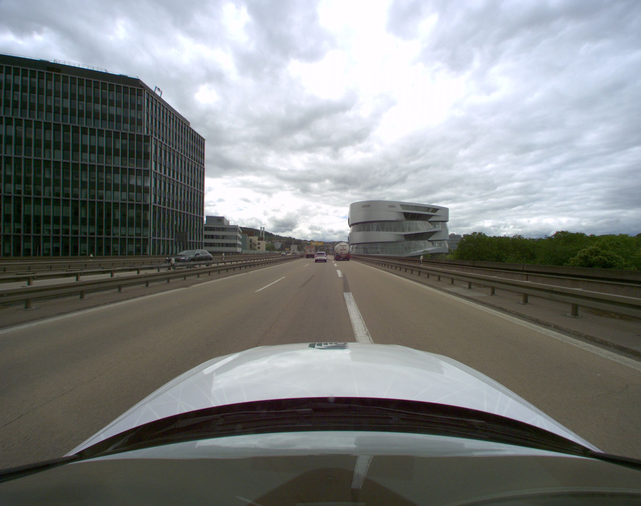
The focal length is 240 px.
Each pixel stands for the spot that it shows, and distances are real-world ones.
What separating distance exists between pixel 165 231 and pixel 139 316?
7060cm

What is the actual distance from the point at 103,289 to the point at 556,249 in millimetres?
55496

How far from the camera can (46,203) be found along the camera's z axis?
53.9 m

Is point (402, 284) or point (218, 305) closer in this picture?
point (218, 305)

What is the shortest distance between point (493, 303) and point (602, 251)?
40.2 metres

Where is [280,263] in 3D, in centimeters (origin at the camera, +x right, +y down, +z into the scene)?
(-649, 164, 3515)

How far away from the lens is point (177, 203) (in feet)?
228

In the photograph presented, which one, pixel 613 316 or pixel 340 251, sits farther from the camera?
pixel 340 251

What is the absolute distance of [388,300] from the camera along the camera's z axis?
25.4 ft

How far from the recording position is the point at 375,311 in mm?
6308

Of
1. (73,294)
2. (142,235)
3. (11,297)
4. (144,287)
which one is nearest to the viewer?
(11,297)

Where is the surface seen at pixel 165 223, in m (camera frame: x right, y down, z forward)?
(-43.15, -7.55, 64.66)

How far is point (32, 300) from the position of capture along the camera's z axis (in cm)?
634

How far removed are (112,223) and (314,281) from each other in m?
68.1

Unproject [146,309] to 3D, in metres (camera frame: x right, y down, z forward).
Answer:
(-5.01, 1.60, 6.74)

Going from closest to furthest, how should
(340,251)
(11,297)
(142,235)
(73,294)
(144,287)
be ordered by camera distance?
(11,297) → (73,294) → (144,287) → (340,251) → (142,235)

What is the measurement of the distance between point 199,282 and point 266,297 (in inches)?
255

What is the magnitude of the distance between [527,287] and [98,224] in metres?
77.7

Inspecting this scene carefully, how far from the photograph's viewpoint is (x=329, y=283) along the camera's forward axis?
12.2m

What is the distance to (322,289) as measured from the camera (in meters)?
10.0

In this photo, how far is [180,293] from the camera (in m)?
9.36

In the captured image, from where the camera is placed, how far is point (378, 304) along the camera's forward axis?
7108 millimetres

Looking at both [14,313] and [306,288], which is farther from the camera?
[306,288]
